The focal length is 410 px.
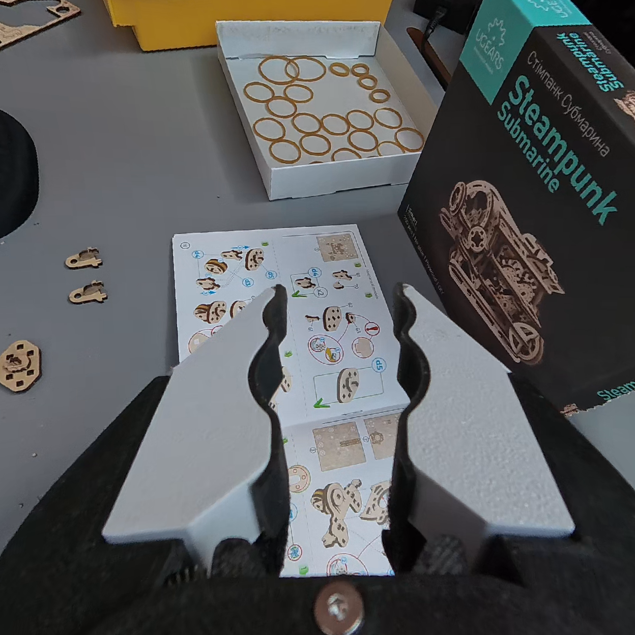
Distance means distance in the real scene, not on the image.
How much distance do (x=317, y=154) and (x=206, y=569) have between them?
352 mm

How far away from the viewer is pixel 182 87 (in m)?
0.38

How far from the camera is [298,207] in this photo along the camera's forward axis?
337 millimetres

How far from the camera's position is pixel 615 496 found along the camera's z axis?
0.207 ft

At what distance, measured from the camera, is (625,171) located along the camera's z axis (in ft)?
0.51

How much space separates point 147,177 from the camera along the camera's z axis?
330mm

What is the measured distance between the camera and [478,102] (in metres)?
0.22

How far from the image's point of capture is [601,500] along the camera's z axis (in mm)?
63

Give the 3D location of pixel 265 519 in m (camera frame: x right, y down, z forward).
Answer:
(-0.009, 0.038, 0.076)

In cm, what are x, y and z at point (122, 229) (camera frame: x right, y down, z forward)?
(-13.7, -6.3, 30.6)

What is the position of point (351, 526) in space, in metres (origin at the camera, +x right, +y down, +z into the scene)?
(0.020, 0.118, 0.227)

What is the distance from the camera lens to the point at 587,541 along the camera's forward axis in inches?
2.28

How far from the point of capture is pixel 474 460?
71 mm
